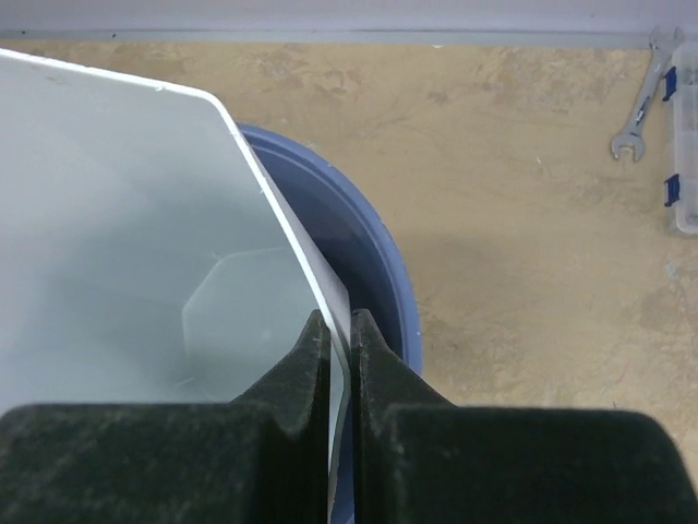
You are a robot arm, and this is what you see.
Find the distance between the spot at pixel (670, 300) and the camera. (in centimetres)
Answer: around 47.1 cm
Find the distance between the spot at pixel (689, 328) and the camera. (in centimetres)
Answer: around 46.3 cm
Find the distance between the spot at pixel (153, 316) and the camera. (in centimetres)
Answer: around 31.8 cm
